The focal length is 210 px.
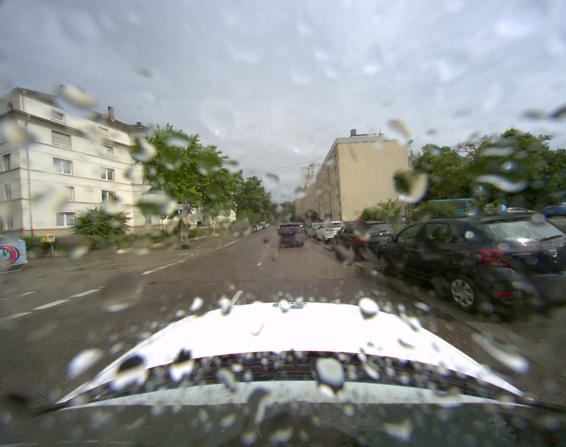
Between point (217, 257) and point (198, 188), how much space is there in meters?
14.7

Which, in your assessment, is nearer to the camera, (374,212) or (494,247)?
(494,247)

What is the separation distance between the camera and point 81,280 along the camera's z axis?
665 centimetres

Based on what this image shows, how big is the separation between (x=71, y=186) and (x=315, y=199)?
61.6 m

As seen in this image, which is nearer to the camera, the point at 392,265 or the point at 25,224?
the point at 392,265

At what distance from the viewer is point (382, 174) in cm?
3767

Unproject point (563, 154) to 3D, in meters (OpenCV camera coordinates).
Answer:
(40.03, -9.73, 30.67)

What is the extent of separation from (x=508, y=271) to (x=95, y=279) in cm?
1008

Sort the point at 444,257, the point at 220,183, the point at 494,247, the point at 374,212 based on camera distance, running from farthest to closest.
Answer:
1. the point at 374,212
2. the point at 220,183
3. the point at 444,257
4. the point at 494,247

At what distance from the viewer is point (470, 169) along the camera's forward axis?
9.96 meters

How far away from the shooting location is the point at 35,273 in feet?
28.6

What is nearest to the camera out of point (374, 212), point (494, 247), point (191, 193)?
point (494, 247)

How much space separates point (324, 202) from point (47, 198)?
4873cm

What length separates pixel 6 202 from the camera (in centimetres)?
2200

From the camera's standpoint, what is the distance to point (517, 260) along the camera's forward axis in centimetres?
297

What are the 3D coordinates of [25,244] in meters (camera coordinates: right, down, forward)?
(-11.52, 0.99, 9.33)

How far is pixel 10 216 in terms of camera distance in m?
22.3

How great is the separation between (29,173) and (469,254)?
34.7 meters

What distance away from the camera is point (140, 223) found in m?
31.2

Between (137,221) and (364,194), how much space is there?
1444 inches

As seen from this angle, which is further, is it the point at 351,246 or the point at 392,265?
the point at 351,246

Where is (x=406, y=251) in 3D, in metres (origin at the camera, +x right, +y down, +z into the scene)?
(2.72, 0.65, 4.82)

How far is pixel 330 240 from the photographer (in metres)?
14.5
